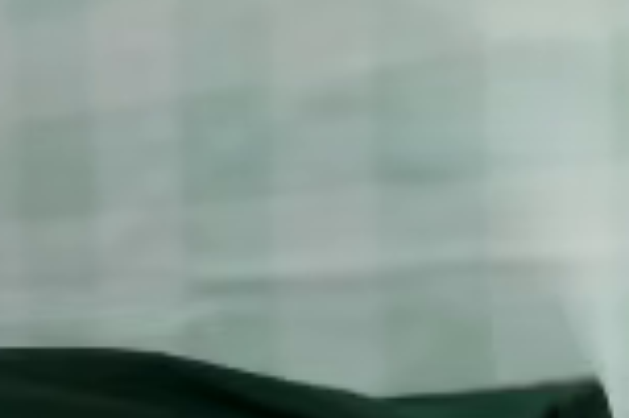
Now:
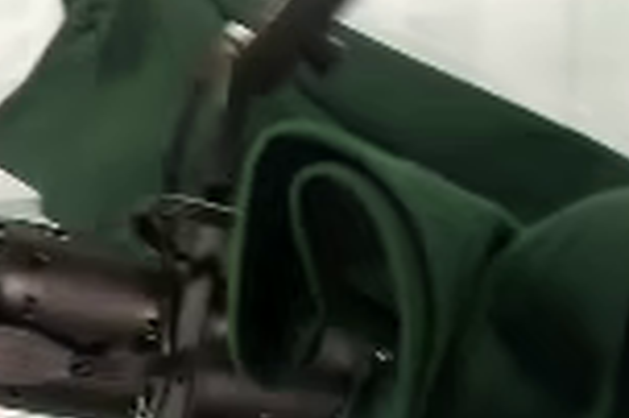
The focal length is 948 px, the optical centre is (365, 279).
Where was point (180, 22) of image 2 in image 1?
out of view
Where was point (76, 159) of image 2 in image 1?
out of view
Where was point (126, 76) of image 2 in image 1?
out of view
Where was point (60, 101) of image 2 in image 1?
out of view
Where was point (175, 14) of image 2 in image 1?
out of view
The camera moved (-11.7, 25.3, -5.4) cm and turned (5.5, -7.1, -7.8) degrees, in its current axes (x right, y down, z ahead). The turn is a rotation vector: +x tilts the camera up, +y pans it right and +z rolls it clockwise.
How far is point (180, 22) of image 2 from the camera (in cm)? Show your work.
In image 1: out of view, so can't triangulate
Depth ≈ 46.9 cm
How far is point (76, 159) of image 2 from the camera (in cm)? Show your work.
In image 1: out of view, so can't triangulate
Depth ≈ 49.1 cm
